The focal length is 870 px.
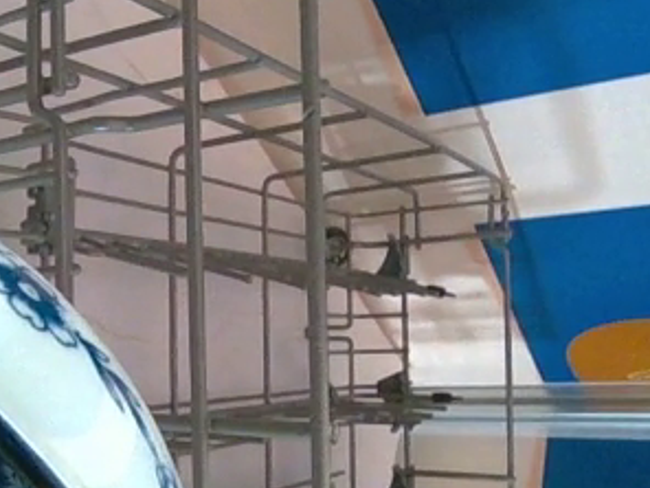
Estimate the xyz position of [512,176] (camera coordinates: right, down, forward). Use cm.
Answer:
(13.8, -4.8, 69.0)

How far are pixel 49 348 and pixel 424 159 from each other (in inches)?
24.69

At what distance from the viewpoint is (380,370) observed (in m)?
0.86

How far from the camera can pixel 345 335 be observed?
0.75 m

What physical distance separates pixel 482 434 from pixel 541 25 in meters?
0.49

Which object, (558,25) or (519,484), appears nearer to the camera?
(558,25)

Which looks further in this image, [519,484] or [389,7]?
[519,484]

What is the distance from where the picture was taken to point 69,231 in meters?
0.25

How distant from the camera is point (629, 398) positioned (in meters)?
0.88

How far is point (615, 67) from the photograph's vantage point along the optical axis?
59.5 centimetres

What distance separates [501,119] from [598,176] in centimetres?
8.8

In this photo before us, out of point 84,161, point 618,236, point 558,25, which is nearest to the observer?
point 84,161

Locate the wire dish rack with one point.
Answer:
[242,249]

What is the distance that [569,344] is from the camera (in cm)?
84.9

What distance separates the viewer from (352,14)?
596 mm

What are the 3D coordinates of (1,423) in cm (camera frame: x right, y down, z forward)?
(-2.4, 1.3, 6.0)

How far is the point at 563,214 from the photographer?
2.340ft

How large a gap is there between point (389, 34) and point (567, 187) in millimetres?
188
